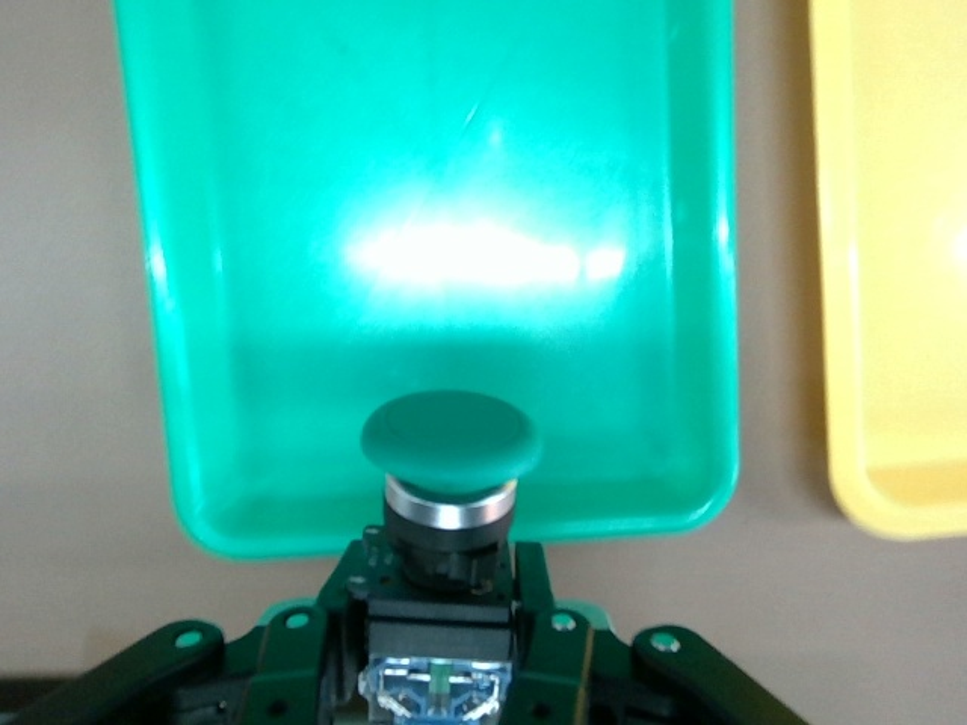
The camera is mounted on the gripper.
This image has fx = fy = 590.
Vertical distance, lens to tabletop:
27.5cm
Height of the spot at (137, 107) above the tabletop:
2.2cm
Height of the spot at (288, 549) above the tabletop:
2.3cm
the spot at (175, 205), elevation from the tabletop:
1.6cm
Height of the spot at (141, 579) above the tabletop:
0.0cm
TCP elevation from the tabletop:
11.9cm
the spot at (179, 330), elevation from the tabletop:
2.0cm
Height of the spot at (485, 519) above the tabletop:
15.7cm
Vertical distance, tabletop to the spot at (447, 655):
16.2cm
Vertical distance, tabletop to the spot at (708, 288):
1.7cm
